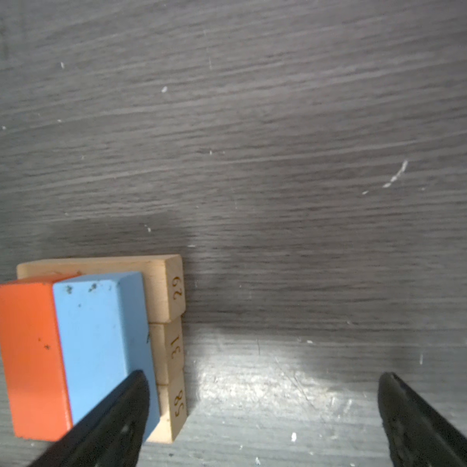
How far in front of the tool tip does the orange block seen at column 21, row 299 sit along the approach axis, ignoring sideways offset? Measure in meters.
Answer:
0.021 meters.
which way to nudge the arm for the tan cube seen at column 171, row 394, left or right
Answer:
Left.
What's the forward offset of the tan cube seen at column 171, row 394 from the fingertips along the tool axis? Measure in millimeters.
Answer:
12 millimeters.
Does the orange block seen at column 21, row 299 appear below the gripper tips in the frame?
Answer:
No.
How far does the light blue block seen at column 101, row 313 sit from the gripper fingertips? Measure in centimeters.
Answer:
6.4 centimeters.
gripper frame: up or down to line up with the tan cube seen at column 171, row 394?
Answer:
Down.
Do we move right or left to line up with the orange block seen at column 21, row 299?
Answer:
Left.
